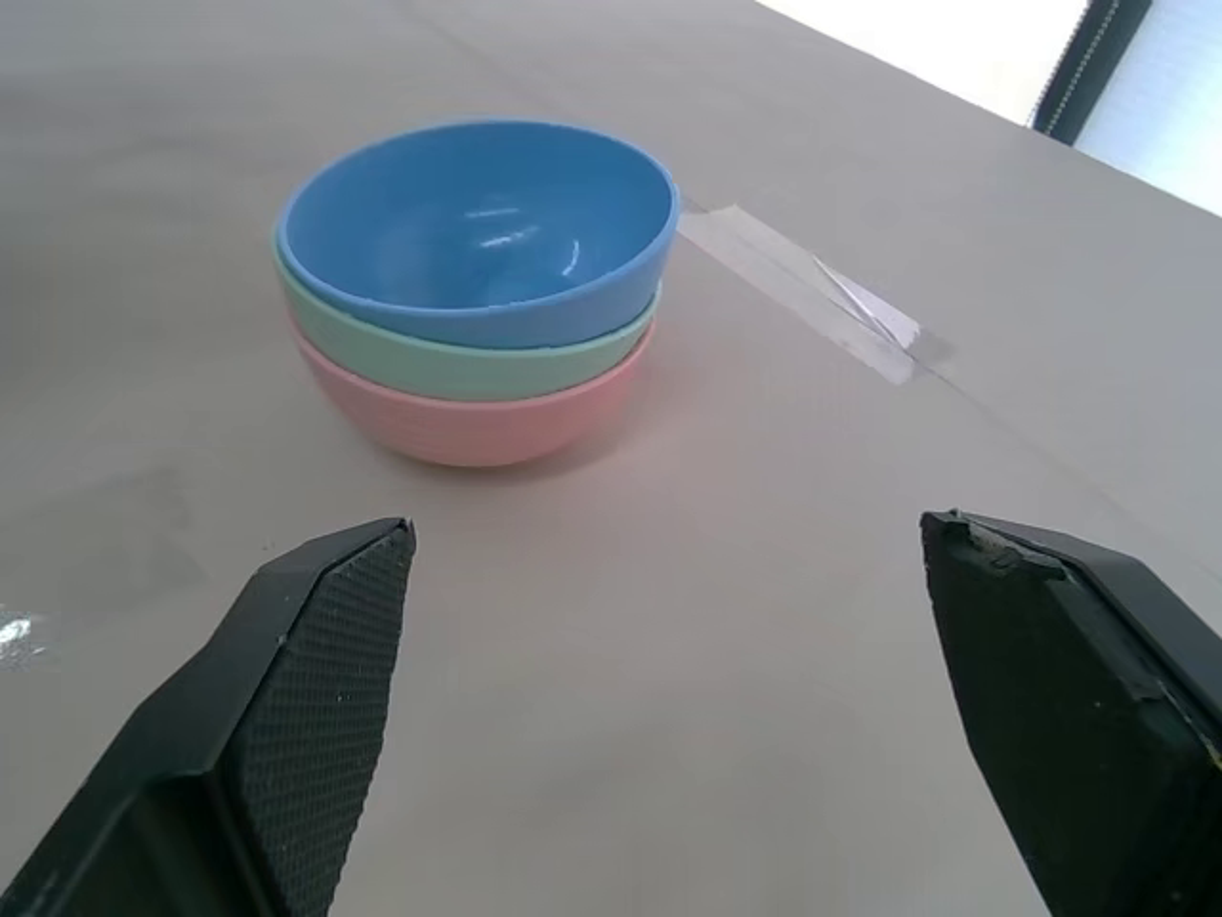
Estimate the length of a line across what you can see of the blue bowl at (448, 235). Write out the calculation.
Real size ≈ 12.4 cm
Edges: (277, 235), (673, 235)
Size in pixels = 673 - 277 = 396 px
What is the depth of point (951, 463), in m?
0.319
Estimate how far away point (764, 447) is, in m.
0.309
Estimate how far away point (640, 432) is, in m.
0.307
